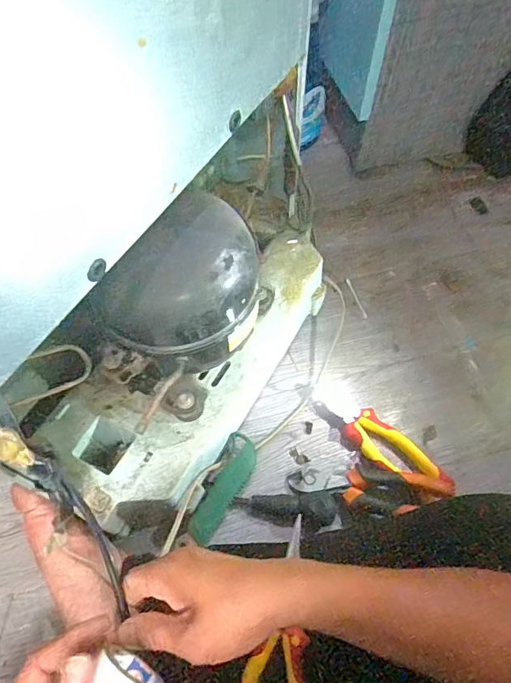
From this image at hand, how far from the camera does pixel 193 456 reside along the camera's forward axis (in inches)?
19.63

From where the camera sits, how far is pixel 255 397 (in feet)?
1.977

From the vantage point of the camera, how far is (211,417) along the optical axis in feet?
1.732

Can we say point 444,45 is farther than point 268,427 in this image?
Yes

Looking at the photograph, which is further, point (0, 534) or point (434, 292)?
point (434, 292)

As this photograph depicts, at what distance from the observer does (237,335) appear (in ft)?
1.575

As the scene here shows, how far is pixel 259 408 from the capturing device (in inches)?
23.91

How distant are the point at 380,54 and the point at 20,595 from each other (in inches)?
31.47

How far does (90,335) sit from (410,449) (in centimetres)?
38.3

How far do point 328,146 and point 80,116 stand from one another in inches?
19.88

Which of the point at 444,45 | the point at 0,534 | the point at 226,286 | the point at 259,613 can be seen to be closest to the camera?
the point at 259,613

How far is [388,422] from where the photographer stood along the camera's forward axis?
606 mm

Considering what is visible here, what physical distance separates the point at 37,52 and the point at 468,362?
2.048 ft

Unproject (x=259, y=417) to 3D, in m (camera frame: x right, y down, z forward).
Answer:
(0.005, 0.096, 0.602)

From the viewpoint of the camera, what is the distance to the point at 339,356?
2.153 feet

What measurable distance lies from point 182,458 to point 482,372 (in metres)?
0.406

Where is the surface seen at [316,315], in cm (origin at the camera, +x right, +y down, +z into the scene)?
(8.7, -3.6, 67.7)

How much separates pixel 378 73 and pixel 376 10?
7.5 cm

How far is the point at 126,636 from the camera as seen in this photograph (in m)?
0.328

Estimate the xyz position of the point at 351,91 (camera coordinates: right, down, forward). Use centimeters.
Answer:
(14.5, -37.5, 72.8)

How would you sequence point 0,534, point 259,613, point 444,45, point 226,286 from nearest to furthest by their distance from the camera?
point 259,613, point 226,286, point 0,534, point 444,45

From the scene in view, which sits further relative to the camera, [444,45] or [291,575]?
[444,45]

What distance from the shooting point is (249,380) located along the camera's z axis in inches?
22.82
